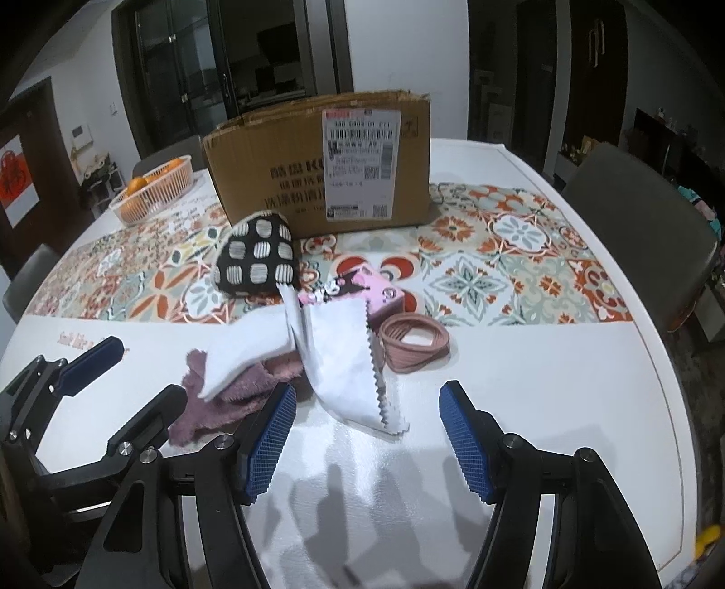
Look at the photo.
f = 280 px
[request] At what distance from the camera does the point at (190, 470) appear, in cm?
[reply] 6.4 cm
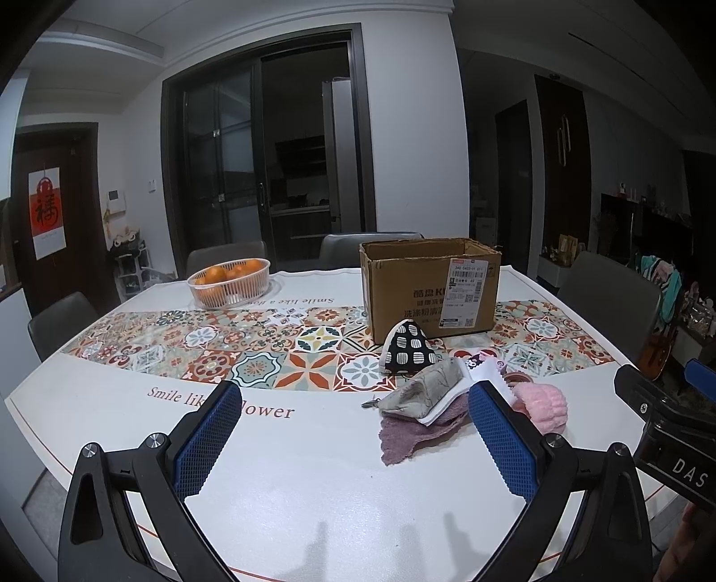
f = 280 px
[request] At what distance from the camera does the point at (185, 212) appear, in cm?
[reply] 176.5 cm
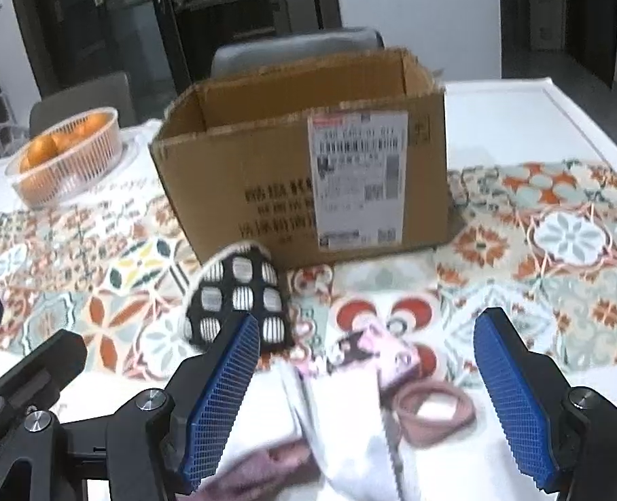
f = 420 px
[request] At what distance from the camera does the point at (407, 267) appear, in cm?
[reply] 36.1 cm
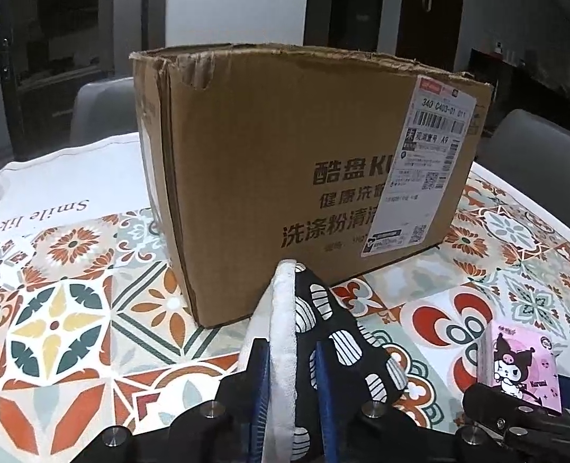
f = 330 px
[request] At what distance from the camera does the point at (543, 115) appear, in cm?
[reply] 271.5 cm
